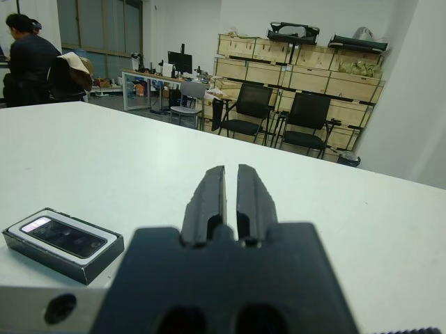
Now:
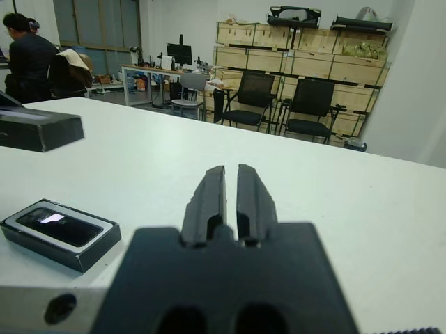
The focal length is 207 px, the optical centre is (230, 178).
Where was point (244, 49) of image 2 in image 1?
[244, 61]
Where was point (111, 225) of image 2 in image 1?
[115, 237]
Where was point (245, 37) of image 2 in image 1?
[245, 50]
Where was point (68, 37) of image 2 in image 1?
[70, 40]
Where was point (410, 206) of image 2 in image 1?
[403, 224]
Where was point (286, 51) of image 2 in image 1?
[284, 66]
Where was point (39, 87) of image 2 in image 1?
[38, 88]
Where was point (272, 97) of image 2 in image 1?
[270, 108]
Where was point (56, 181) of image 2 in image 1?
[57, 188]
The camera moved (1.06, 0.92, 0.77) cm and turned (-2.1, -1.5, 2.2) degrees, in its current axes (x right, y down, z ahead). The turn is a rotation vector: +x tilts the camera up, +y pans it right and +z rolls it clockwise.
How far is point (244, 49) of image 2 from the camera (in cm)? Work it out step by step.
In image 1: (244, 61)
Lens distortion: small
Corrected for the turn = (244, 61) rotated by (2.1, 1.5, -2.2) degrees = (245, 50)
Disparity in x = 245 − 244 = 1 px, too small to triangulate
Estimated depth ≈ 274.7 cm
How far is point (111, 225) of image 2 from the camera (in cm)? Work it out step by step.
In image 1: (115, 237)
Lens distortion: small
Corrected for the turn = (115, 237) rotated by (2.1, 1.5, -2.2) degrees = (125, 232)
Disparity in x = 125 − 111 = 14 px
Pixels from centre = 125 − 230 = -105 px
Depth = (focal length × move right − pixels from centre × move ahead) / disparity = (207 × 1.06 − (-105) × 0.77) / 14 = (219.42 − (-80.85)) / 14 = 300.27 / 14 = 21.4 cm
